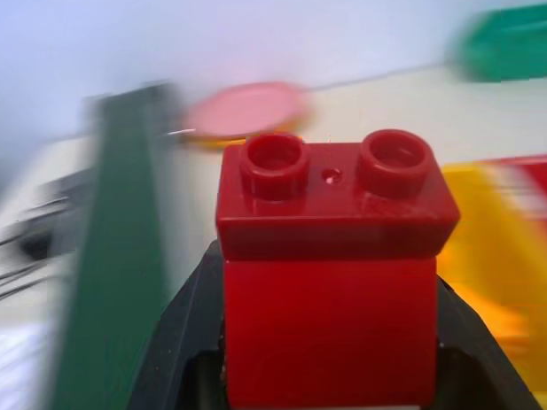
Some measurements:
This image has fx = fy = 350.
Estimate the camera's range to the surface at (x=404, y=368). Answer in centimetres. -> 5.8 cm
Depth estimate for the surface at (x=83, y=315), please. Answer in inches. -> 9.2 in
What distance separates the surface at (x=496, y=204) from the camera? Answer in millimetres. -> 235 mm
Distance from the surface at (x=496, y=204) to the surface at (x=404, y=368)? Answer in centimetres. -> 22.1 cm
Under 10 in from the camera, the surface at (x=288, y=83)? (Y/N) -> N
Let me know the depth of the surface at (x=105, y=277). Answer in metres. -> 0.259 m
